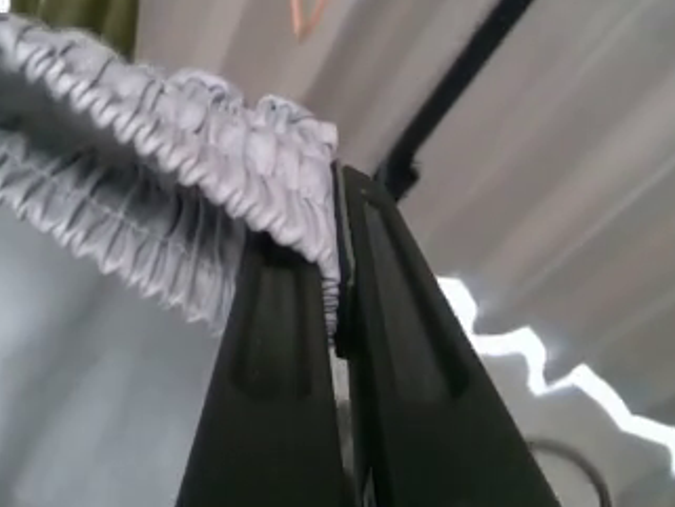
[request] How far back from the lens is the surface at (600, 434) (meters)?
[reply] around 1.58 meters
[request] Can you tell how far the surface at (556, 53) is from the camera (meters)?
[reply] around 1.14 meters
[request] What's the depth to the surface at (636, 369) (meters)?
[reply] around 1.52 meters
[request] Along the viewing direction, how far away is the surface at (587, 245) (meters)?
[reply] around 1.34 meters
